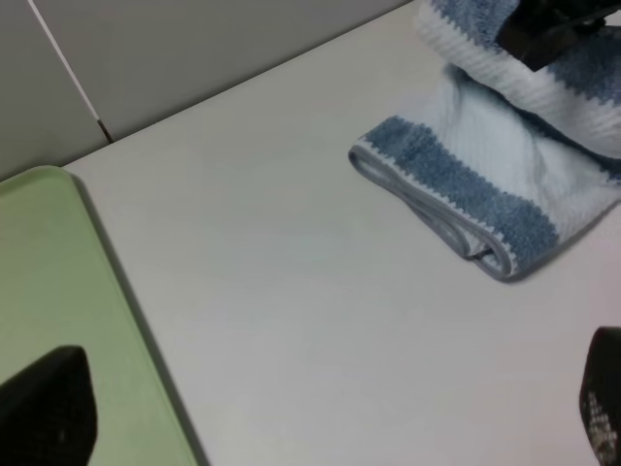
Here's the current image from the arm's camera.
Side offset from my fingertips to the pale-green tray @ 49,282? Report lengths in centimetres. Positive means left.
+22.9
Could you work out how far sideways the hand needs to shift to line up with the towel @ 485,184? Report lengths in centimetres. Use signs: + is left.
-13.4
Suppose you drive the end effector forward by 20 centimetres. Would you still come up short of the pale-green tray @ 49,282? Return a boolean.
true
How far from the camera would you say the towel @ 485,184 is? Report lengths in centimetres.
47.4
